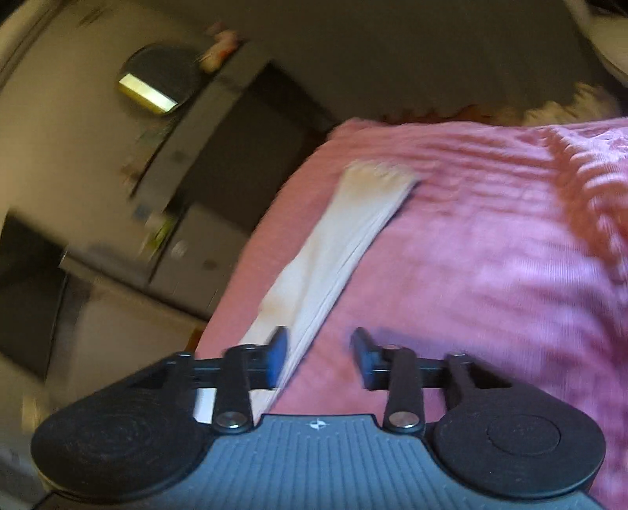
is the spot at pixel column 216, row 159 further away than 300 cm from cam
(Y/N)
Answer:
N
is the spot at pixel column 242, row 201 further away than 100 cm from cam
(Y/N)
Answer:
Y
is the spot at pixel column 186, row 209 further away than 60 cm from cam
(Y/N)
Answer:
Y
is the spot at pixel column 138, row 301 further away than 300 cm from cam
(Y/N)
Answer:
N
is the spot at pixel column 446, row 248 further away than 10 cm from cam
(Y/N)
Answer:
Y
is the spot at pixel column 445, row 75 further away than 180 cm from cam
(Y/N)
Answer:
N
